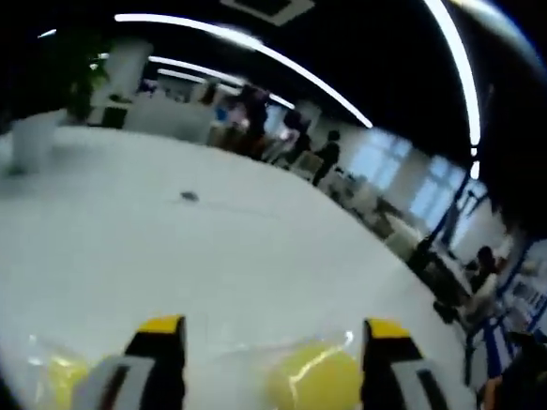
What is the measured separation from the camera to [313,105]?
5.519 m

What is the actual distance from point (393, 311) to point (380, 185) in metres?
4.556

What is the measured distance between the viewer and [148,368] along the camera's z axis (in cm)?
4.4

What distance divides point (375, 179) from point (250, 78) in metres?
4.249

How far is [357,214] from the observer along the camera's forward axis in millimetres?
4409

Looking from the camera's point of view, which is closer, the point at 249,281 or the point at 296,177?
the point at 249,281

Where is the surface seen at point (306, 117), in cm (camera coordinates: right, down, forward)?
(59.8, -163.1, 337.0)

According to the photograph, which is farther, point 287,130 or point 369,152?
point 369,152

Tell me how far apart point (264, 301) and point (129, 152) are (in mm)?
535

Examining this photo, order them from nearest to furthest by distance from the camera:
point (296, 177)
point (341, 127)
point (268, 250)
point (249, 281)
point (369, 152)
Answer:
1. point (249, 281)
2. point (268, 250)
3. point (296, 177)
4. point (369, 152)
5. point (341, 127)

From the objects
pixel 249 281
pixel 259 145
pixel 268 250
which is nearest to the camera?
pixel 249 281

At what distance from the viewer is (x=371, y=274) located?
1.294ft

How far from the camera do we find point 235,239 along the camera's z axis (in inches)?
11.95

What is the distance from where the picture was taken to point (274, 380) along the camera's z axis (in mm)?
122

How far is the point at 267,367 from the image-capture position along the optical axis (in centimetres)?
13.4

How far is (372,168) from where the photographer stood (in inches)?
173.21

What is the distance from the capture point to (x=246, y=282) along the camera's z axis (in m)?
0.229

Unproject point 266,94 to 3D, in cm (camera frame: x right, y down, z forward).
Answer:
(-11.0, -187.2, 293.7)

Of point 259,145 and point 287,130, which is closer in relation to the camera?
point 259,145

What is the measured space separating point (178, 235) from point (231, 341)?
6.36 inches

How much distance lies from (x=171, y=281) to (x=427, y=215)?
4.433 m

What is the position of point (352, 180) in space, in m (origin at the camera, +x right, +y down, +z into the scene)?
(1.505, -0.494, 3.560)

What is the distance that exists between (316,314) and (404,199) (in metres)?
4.436
